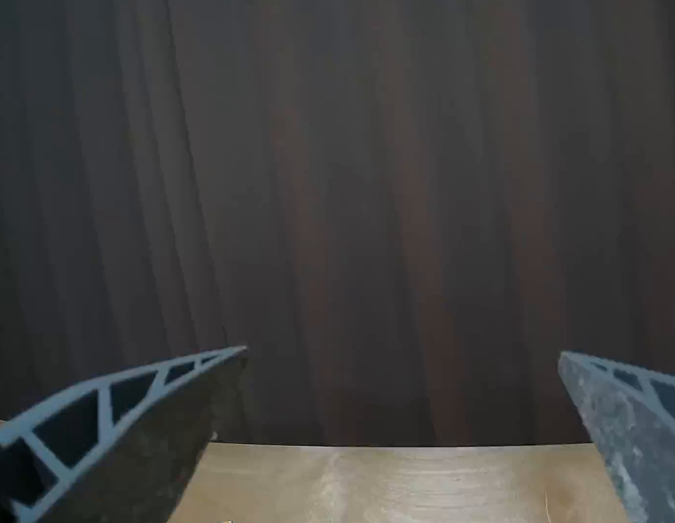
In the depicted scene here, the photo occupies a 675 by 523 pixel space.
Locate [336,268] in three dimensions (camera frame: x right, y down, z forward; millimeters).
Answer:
(-6, 17, 1032)

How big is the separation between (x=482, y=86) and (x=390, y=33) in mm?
212

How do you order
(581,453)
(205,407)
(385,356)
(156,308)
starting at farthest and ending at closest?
(156,308), (385,356), (581,453), (205,407)

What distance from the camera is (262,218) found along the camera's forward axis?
1079mm

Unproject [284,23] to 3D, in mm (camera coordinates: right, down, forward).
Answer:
(-121, -498, 968)

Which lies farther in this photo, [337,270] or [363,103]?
[337,270]

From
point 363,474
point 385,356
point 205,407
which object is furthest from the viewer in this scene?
point 385,356

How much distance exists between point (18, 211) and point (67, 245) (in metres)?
0.234

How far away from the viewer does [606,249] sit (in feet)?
2.604

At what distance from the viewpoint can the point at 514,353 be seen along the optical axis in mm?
910

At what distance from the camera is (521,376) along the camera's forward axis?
91.5 cm

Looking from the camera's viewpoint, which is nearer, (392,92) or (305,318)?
(392,92)

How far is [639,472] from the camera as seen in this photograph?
77mm

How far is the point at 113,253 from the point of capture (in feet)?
4.158

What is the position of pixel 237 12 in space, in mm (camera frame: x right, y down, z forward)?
(-231, -542, 1009)

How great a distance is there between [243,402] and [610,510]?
3.309ft

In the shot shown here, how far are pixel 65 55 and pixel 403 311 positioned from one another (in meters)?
1.109

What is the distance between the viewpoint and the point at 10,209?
1.420 m

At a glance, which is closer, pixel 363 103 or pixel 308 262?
pixel 363 103

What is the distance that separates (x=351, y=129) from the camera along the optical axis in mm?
953

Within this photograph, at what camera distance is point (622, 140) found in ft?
2.441

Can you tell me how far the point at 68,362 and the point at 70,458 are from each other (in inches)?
62.33

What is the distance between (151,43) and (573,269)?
3.502 ft
